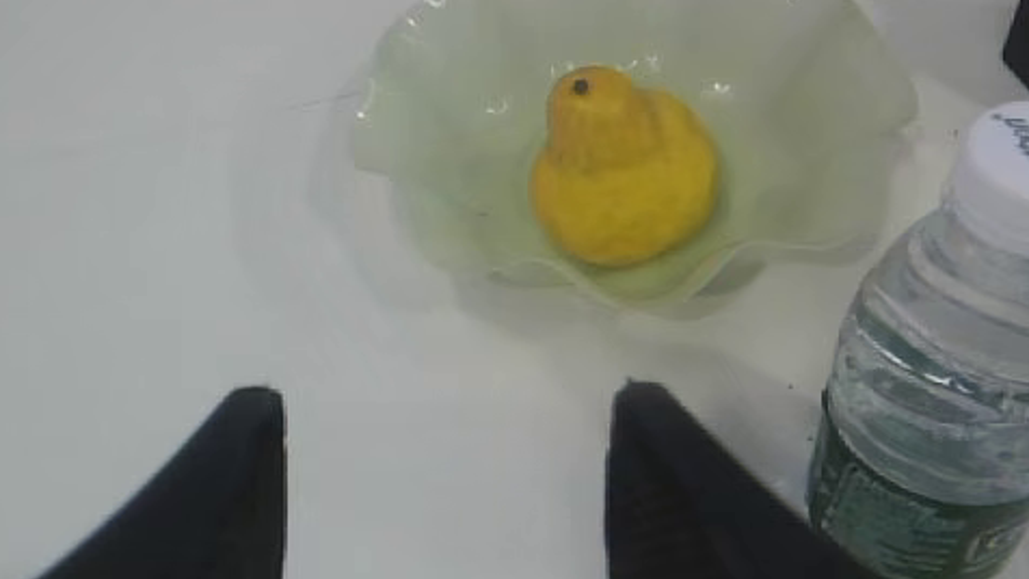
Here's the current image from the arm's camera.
Operator: Judging by the image, how wide do you think the yellow pear is?
(A) 70 millimetres
(B) 145 millimetres
Robot: (A)
